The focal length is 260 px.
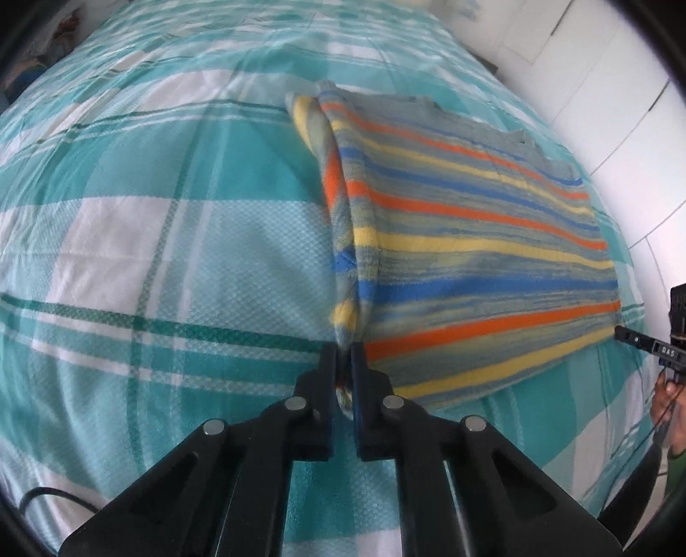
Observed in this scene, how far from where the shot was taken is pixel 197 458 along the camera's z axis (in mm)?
50

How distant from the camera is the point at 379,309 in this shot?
0.118 m

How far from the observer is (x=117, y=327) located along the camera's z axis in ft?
0.294

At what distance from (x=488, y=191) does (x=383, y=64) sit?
232mm

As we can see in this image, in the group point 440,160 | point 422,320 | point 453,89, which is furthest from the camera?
point 453,89

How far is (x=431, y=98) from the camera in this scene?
0.231 meters

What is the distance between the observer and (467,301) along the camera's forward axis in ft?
0.432

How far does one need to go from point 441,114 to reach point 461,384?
0.259 metres

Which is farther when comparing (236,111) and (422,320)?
(236,111)

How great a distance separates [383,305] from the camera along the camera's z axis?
11.9cm

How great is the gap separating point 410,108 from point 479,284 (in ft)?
0.612

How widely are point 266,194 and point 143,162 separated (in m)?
0.095

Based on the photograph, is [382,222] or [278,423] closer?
[278,423]

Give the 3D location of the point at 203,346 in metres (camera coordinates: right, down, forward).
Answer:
(-0.058, 0.027, 0.099)

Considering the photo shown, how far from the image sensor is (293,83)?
194 mm

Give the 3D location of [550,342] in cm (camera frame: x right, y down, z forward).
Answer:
(14.6, 4.1, 13.8)

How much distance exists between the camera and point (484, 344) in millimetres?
125
